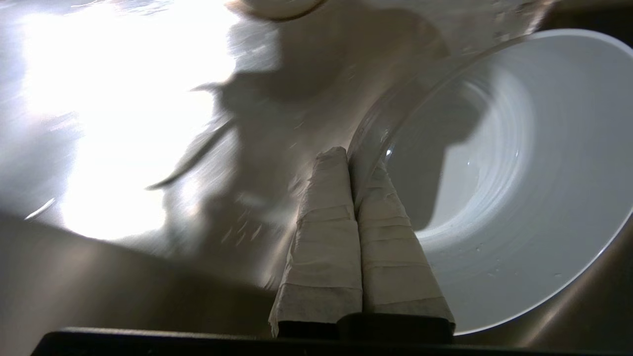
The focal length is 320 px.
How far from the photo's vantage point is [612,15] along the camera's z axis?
0.764 ft

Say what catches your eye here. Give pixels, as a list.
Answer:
- pale blue-grey bowl [519,173]
